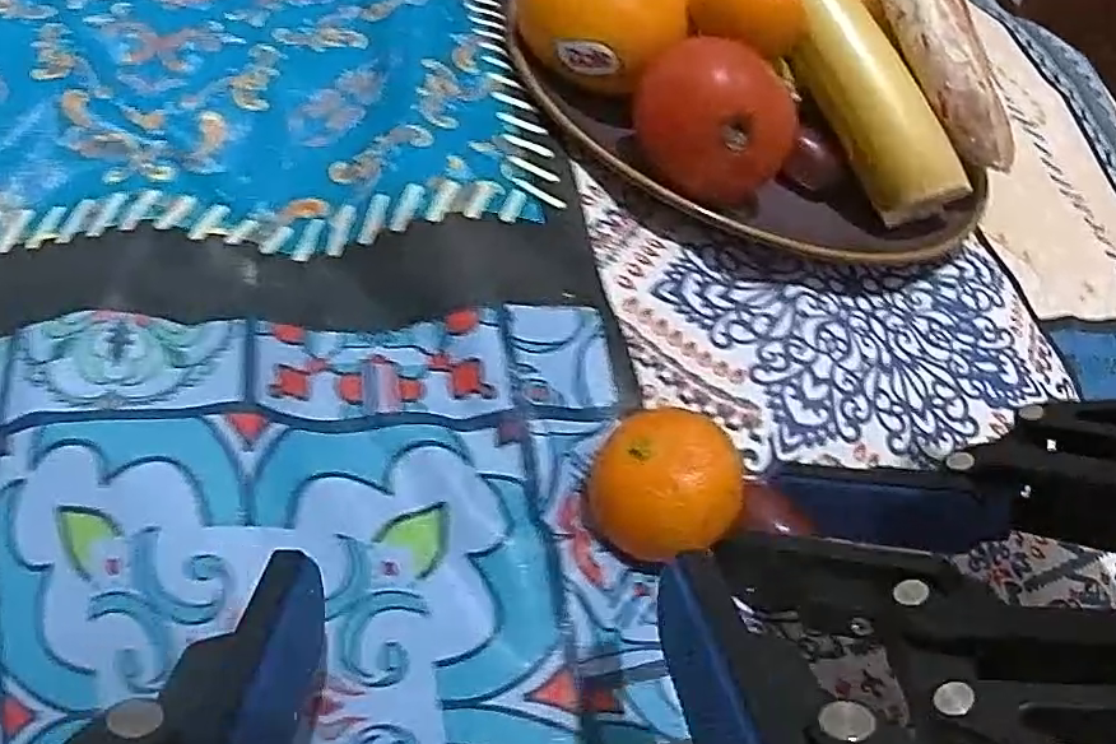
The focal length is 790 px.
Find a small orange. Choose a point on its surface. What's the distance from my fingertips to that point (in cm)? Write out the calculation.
Where the fingertips would meet: pixel (495, 573), depth: about 13.1 cm
Small orange: pixel (665, 488), depth: about 15.7 cm
Forward = object depth - fingertip depth = 15.7 - 13.1 = 2.6 cm
Right of the fingertips: about 3.5 cm
Down from the fingertips: about -1.0 cm
Straight-line distance = sqrt(forward^2 + right^2 + down^2) = sqrt(2.6^2 + 3.5^2 + (-1.0)^2) = 4.5 cm
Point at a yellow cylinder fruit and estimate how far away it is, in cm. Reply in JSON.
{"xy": [856, 79], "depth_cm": 22.3}
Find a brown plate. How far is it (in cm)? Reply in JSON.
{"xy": [835, 223], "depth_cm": 24.2}
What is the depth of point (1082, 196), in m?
0.303
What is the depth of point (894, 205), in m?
0.223
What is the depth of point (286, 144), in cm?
22.5
